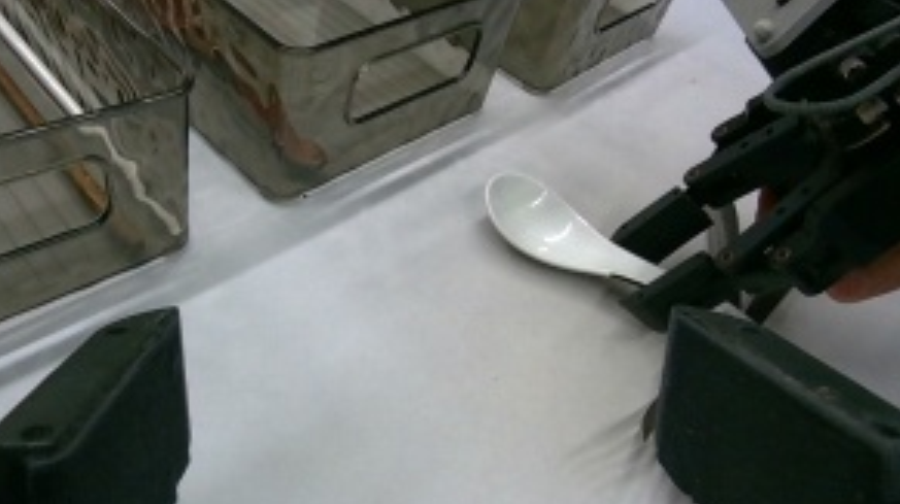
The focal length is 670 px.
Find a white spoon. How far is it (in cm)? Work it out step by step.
Location: (536, 221)
Edge pixels: (489, 186), (614, 277)
Size in the image = √((614 − 489)² + (277 − 186)²) = 155 px
Physical size ≈ 6.8 cm
Distance = focal length × physical size ÷ size in the image = 670 × 6.8 ÷ 155 = 29.4 cm
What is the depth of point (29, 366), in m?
0.23
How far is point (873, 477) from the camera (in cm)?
6.5
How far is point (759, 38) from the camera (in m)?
0.22
